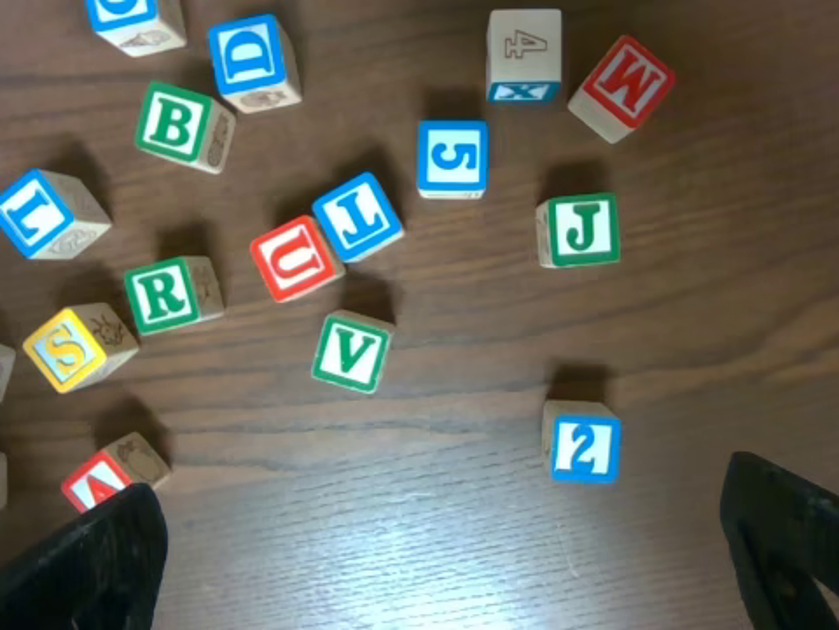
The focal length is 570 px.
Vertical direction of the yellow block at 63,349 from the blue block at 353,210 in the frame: down
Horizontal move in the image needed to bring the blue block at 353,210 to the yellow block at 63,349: left.
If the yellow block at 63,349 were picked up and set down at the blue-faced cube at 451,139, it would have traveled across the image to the right.
